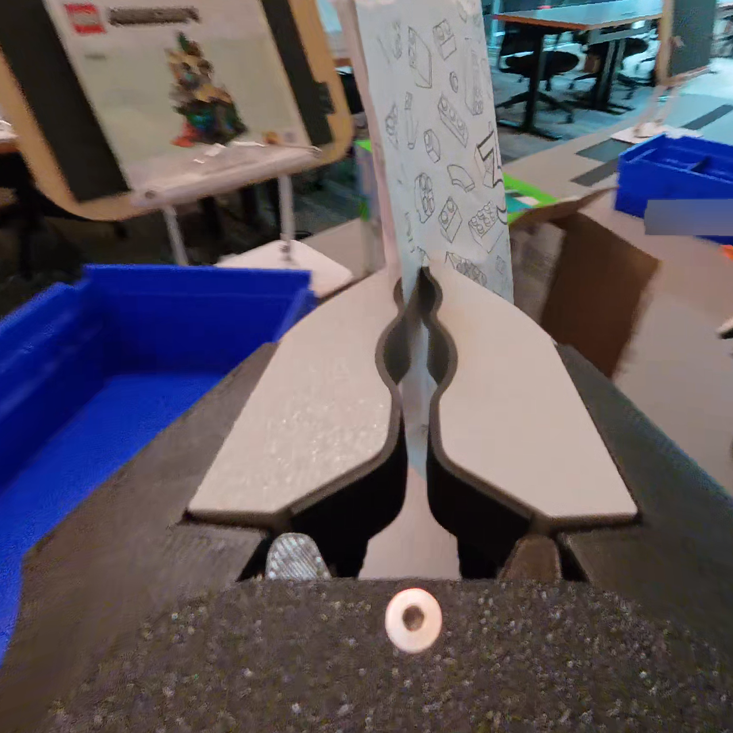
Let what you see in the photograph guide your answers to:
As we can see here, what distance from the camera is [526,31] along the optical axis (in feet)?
9.651

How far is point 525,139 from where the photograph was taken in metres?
3.131

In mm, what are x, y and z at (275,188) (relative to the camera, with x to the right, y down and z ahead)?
(-328, -669, 1677)

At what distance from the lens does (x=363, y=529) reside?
77mm

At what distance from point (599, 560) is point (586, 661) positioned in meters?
0.014

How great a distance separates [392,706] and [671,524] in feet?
0.138

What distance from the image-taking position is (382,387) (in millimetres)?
86

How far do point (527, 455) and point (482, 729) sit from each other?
35 mm

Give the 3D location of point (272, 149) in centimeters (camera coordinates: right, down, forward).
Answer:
(-10.7, -25.6, 52.1)

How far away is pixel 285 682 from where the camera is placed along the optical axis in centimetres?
5.1

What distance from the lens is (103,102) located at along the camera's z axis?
435 millimetres

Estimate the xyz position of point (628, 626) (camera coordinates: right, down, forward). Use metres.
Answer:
(0.028, 0.027, 0.050)

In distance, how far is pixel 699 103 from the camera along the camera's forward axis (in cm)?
131.3

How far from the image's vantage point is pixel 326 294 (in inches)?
24.17

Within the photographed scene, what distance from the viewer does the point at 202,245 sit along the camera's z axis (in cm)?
218.8

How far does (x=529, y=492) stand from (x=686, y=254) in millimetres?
764
